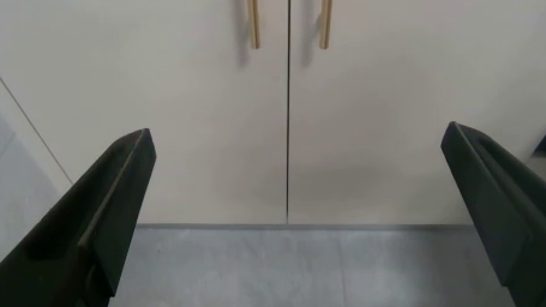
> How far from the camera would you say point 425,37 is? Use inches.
18.4
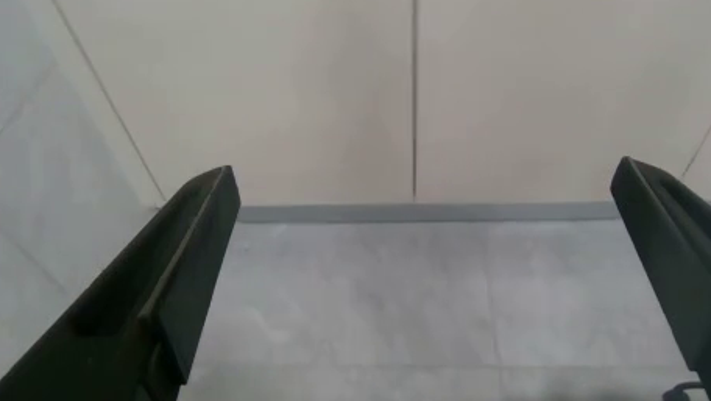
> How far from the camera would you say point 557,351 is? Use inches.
27.9
